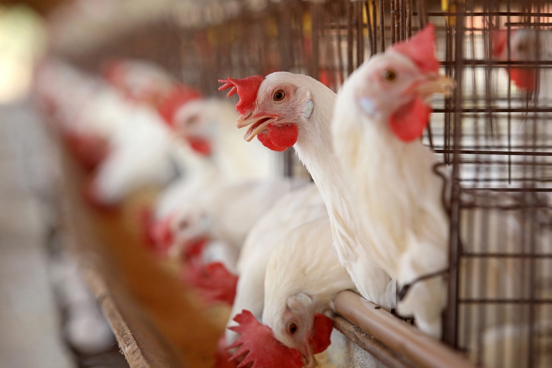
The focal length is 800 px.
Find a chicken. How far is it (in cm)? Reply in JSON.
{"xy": [398, 170], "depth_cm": 77.1}
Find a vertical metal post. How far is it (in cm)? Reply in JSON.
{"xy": [456, 191], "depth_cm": 77.2}
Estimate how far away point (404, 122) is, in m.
0.756
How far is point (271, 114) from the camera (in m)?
0.942
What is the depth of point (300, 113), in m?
0.945
